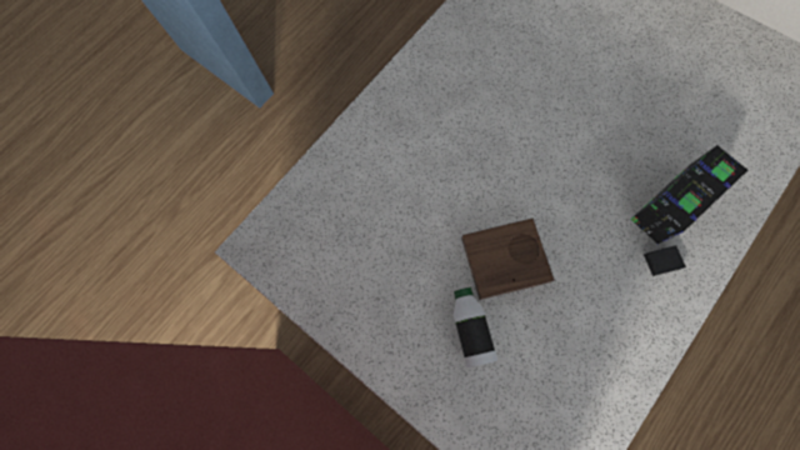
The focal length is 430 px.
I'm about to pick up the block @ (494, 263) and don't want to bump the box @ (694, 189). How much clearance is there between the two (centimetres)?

16.7cm

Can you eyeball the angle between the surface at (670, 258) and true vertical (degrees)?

90°

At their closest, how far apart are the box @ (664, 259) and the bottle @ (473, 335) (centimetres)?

28.9cm

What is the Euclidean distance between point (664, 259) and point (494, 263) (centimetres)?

27.7cm

